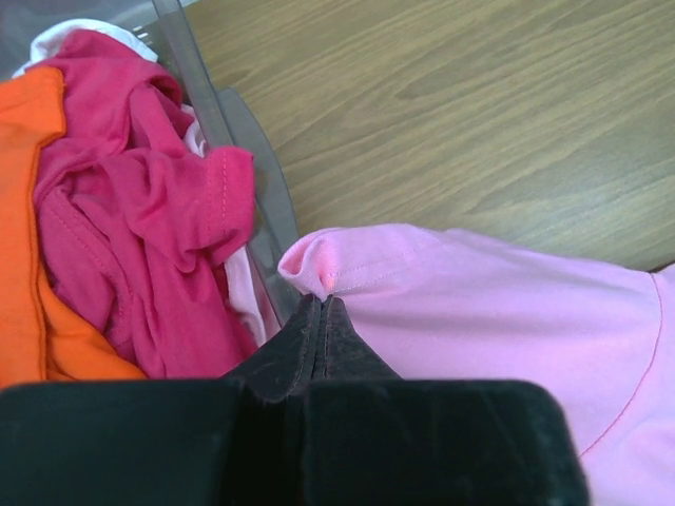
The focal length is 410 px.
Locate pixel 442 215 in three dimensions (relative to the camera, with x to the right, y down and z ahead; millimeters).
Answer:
(67, -28, 270)

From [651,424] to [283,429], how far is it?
0.259 m

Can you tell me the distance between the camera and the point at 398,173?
0.277 m

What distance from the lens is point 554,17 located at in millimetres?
279

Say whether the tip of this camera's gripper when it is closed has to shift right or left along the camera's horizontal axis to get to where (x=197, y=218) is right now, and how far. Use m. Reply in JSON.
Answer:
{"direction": "left", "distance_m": 0.057}

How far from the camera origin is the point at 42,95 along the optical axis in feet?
0.857

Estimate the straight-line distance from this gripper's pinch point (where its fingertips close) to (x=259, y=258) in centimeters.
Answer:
5.5

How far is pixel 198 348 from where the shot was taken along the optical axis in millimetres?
197

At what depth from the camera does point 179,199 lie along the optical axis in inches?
7.42

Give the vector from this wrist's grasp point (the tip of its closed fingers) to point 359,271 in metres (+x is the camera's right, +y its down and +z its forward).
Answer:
(0.014, -0.011, 0.025)

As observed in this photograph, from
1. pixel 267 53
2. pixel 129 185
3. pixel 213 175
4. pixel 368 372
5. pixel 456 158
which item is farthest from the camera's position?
pixel 267 53

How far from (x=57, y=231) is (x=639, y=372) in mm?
325

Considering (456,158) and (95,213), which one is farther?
(456,158)

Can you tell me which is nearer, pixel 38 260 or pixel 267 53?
pixel 38 260

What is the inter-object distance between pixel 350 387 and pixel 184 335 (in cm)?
18.2

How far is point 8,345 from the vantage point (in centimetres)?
20.1

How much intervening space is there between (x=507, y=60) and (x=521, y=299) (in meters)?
0.171

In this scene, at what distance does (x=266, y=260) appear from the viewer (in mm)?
190

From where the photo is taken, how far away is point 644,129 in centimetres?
26.3

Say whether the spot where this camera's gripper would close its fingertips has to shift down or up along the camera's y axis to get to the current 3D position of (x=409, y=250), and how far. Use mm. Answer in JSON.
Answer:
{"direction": "up", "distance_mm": 20}

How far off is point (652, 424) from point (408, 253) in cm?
17.0

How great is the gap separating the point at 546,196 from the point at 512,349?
0.109 m

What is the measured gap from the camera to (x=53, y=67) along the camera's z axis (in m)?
0.265

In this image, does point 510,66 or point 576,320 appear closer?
point 576,320

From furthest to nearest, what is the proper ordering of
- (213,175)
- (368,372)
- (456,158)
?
(456,158) > (213,175) > (368,372)

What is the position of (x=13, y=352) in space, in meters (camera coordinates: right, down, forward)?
(-0.160, 0.046, 0.200)

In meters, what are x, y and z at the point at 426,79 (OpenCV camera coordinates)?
(0.059, -0.124, 0.283)
